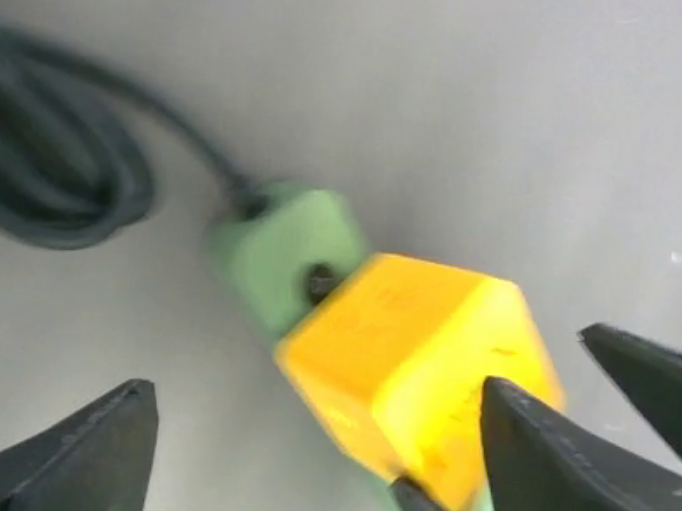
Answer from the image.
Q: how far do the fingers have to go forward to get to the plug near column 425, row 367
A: It's 1.3 inches.
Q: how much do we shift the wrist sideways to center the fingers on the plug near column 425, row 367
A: Roughly 1.3 inches to the right for the plug near column 425, row 367.
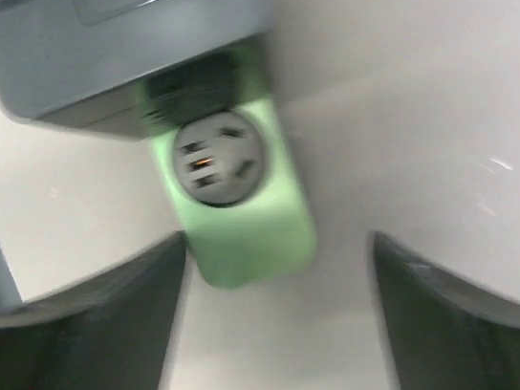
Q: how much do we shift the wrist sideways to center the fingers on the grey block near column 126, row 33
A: Roughly 1.1 inches to the left for the grey block near column 126, row 33.
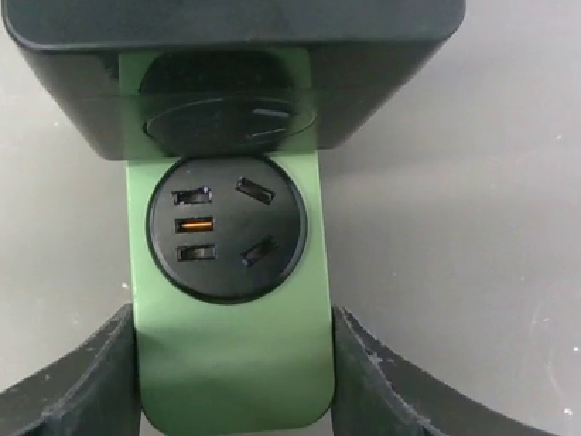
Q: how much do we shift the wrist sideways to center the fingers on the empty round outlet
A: Roughly 0.1 inches to the left for the empty round outlet.
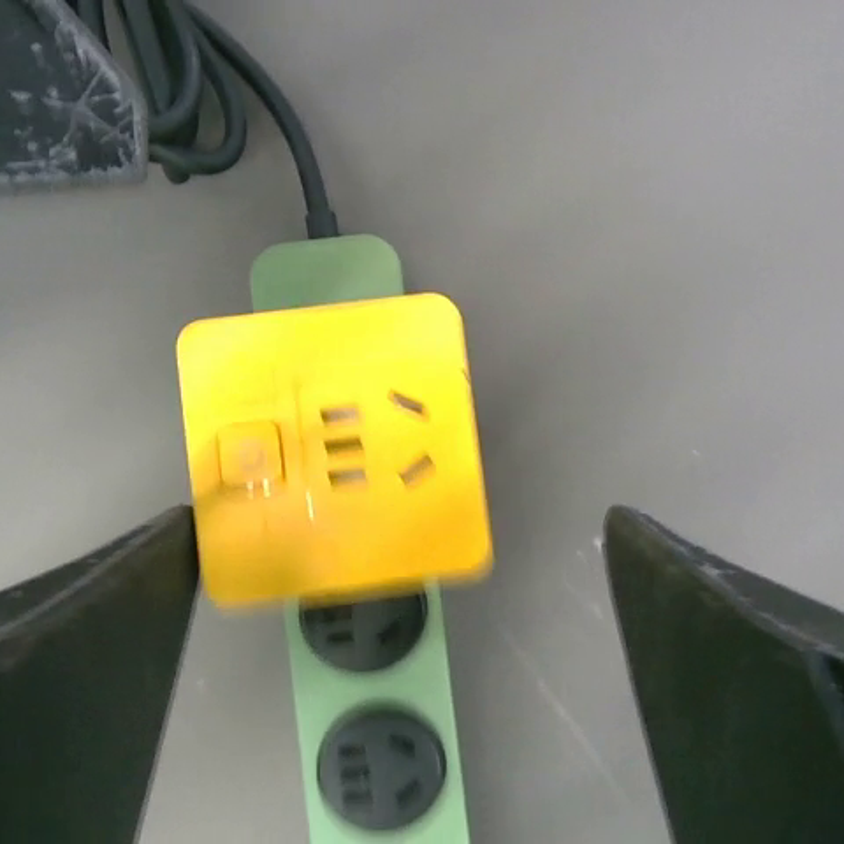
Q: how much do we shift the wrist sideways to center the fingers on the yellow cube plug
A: Roughly 0.6 inches to the left for the yellow cube plug.
